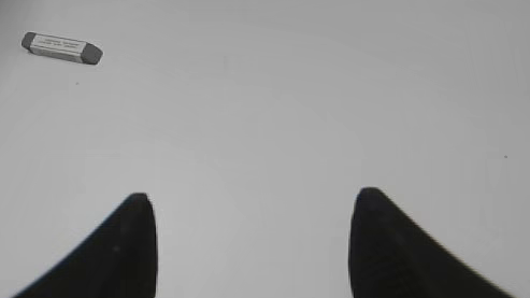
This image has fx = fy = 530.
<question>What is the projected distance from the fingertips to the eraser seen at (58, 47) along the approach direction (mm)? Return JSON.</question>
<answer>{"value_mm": 332}</answer>
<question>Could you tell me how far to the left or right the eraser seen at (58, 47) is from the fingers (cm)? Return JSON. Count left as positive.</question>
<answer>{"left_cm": 15.7}</answer>
